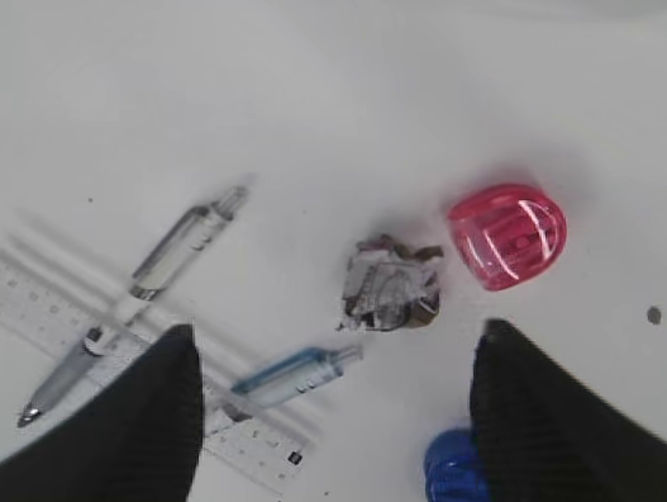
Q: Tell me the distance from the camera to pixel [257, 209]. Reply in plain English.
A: Roughly 10.2 inches.
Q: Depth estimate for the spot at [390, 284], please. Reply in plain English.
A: About 9.2 inches.
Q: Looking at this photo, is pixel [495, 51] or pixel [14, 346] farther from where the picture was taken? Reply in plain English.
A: It's pixel [14, 346].
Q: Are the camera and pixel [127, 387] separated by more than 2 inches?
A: yep
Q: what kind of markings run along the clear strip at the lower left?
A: ruler-style tick marks and numbers
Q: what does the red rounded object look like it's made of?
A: translucent plastic
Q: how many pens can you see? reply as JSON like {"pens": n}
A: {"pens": 2}
